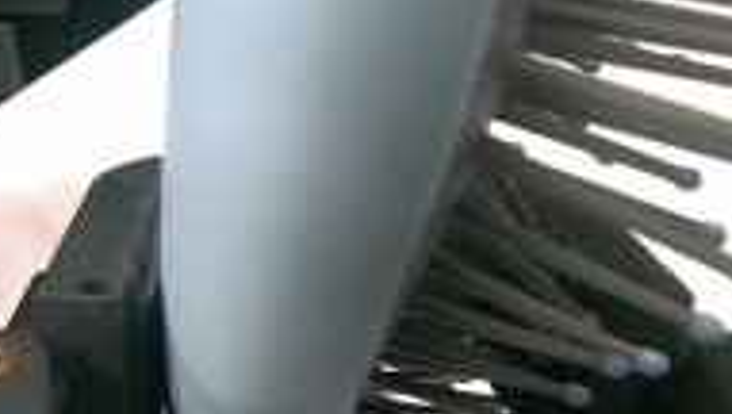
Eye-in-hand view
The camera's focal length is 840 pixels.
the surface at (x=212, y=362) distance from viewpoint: 2.8 inches
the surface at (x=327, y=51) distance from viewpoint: 2.1 inches
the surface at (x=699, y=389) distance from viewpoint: 3.0 inches
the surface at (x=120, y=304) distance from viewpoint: 2.9 inches
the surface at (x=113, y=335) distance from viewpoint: 2.9 inches
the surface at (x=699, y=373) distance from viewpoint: 3.0 inches
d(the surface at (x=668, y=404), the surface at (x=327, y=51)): 1.9 inches
